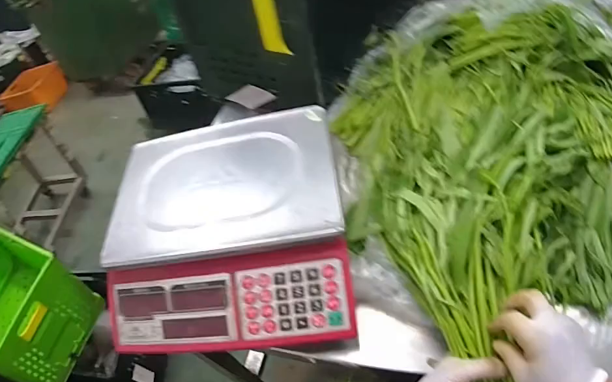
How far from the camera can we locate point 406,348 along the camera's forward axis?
0.441 metres

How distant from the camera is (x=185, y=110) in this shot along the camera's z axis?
72.37 inches

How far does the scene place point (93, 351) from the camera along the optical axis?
1.254m

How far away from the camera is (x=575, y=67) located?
1.750 feet

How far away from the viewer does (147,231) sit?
44.9cm

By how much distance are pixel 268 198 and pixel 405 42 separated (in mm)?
449

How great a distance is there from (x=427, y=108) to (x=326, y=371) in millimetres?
968

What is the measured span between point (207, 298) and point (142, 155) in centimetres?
23.7

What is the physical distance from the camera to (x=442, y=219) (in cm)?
41.3

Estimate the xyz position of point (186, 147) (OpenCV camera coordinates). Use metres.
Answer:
(-0.164, -0.060, 0.528)

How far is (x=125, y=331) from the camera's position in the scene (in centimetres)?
43.4

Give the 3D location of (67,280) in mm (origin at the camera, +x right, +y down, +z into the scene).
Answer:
(-697, 261, 996)

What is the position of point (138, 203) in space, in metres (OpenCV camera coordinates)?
(-0.215, 0.016, 0.481)

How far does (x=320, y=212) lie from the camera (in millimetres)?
430

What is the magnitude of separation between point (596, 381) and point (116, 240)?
52.9 cm

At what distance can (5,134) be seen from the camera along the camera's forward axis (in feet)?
4.705
